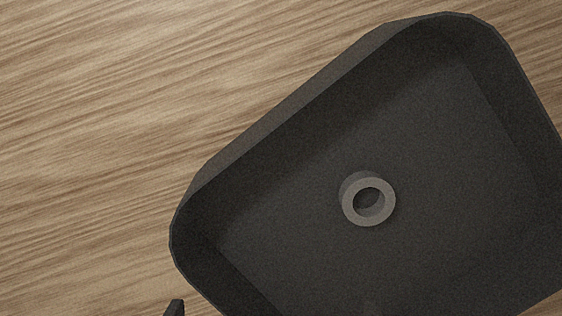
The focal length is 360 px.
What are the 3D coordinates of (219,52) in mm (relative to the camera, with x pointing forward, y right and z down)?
(319, -54, -94)

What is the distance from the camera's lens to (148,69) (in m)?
0.321

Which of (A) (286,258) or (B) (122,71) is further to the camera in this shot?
(A) (286,258)

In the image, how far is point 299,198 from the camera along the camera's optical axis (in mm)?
362

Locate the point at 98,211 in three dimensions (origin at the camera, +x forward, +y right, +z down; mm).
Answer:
(361, -184, 54)

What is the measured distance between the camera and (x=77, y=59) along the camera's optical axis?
0.316 metres

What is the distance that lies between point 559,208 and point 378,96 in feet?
0.674

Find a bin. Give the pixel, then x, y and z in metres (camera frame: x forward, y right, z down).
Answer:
(438, 164), at (0.356, 0.157, 0.007)

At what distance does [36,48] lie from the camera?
0.312 meters

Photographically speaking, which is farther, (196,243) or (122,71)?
(196,243)

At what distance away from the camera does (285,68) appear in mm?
325

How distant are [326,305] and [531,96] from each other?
28.6 cm

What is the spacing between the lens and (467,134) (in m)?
0.348

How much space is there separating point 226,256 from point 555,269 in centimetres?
31.6

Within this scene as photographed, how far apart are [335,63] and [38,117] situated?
0.275 m

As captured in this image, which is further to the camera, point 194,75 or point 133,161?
point 133,161

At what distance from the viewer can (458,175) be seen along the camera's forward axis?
360 mm

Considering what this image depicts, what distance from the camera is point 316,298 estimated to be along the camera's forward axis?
0.400 meters
